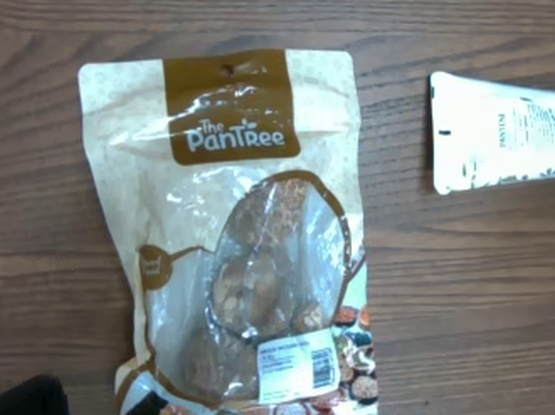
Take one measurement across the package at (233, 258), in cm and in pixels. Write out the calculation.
Real size ≈ 13.4 cm
Opposite edges: (123, 268), (363, 248)
Size in pixels = √((363 − 123)² + (268 − 248)²) = 241 px
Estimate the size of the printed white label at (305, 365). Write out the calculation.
Real size ≈ 4.6 cm
Opposite edges: (259, 374), (336, 359)
Size in pixels = √((336 − 259)² + (374 − 359)²) = 78 px
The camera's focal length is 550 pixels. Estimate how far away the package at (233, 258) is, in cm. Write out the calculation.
Distance = focal length × real size / size in pixels = 550 × 13.4 / 241 = 30.6 cm
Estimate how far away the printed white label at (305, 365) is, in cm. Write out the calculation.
Distance = focal length × real size / size in pixels = 550 × 4.6 / 78 = 32.4 cm
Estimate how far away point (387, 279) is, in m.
0.348
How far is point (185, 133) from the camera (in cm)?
29.0
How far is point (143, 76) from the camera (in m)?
0.295
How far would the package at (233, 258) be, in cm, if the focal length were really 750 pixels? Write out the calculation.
Distance = focal length × real size / size in pixels = 750 × 13.4 / 241 = 41.7 cm
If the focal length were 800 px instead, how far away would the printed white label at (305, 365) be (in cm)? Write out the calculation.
Distance = focal length × real size / size in pixels = 800 × 4.6 / 78 = 47.2 cm
